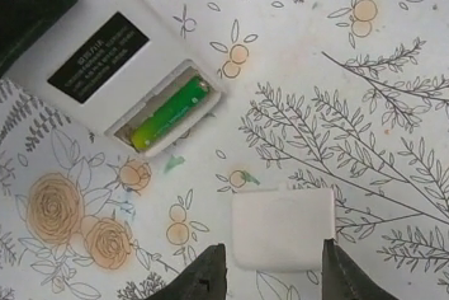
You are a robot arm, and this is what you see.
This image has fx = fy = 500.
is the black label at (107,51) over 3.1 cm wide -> no
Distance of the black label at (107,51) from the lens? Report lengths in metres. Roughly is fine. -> 0.18 m
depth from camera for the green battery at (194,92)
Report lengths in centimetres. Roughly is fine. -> 22 cm
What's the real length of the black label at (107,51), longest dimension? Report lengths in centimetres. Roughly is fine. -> 4 cm
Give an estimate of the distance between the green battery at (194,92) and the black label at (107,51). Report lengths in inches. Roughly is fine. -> 2 in
